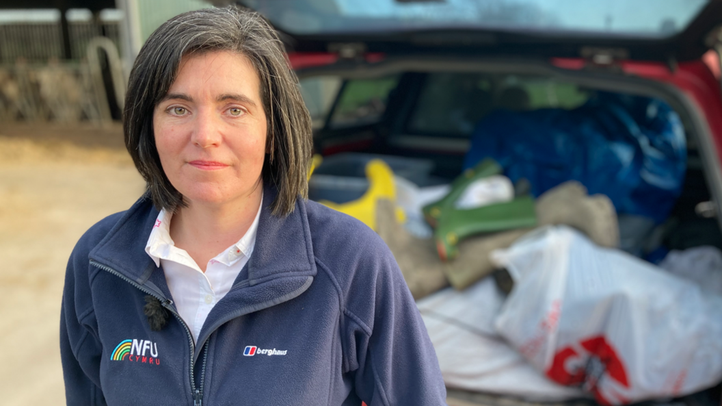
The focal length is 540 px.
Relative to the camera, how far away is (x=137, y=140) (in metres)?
1.07

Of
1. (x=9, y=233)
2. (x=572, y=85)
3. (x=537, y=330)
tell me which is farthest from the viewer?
(x=9, y=233)

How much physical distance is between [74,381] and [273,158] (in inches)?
25.5

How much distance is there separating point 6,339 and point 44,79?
8422 mm

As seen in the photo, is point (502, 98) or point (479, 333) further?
point (502, 98)

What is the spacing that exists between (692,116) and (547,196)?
76 centimetres

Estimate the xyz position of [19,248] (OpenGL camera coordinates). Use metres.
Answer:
(-2.79, -0.37, -4.43)

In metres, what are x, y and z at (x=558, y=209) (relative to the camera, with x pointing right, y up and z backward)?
(0.98, -0.03, -2.67)

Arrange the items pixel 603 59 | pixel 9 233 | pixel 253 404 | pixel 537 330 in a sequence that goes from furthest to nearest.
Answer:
pixel 9 233 → pixel 603 59 → pixel 537 330 → pixel 253 404

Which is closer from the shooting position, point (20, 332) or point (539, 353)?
point (539, 353)

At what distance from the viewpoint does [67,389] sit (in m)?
1.16

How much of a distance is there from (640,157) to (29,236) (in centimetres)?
479

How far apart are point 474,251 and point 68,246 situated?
355 centimetres

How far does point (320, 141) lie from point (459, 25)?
1.58m

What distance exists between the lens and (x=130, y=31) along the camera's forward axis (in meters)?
2.12

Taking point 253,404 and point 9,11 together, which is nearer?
point 253,404

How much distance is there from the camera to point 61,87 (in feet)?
33.2

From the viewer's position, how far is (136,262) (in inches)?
40.1

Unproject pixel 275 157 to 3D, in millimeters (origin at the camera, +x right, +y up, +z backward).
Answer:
(-168, 90, -1066)

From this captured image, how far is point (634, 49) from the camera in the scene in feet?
9.04

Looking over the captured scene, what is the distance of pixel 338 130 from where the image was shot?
173 inches

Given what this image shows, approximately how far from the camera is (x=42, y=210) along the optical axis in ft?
17.8

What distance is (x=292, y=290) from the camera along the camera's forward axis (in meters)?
0.95
